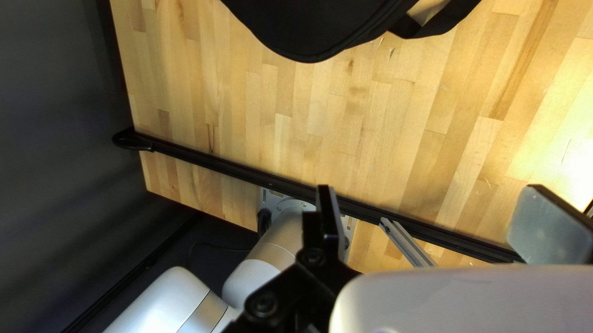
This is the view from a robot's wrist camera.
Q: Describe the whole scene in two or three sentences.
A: A light wooden tabletop is seen from above, with part of a black fabric bag at the top edge. A black bar runs across the table, and white and silver robot arm parts fill the bottom of the view. A dark grey area lies to the left of the table.
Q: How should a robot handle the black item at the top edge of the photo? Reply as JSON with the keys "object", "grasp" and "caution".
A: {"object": "black fabric bag", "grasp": "pinch a strap or a fold of the fabric", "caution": "it is only partly in view, so move the camera to see the rest before lifting"}
Q: How far does the point seen at (234, 169) lie from the point of view of this shot? Round it. Answer in a sentence.
A: The camera is 60 centimetres from the point seen at (234, 169).
Q: Tell me the distance from the viewpoint to the backpack seen at (315, 28). Round it. Tell me briefly.
A: Roughly 34 centimetres from the viewpoint.
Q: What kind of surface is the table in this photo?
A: It is a light wooden tabletop made of many narrow strips joined together.
